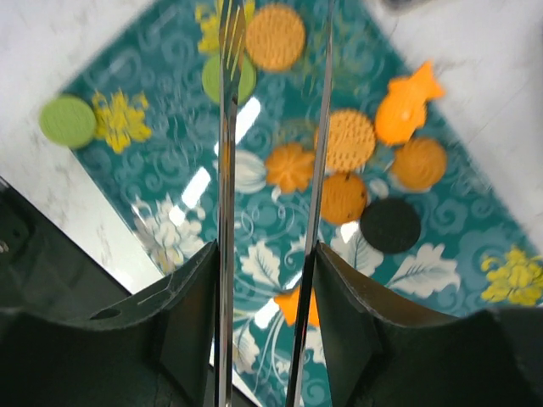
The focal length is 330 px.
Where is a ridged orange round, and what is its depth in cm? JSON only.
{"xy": [273, 36], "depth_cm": 25.7}
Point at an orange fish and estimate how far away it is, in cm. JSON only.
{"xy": [408, 106], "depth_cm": 24.1}
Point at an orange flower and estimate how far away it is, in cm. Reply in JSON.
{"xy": [289, 166], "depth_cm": 27.0}
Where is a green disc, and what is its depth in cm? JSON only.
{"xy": [67, 119], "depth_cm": 28.8}
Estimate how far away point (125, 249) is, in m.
0.320
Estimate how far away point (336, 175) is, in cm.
27.0
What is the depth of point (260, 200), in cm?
28.8
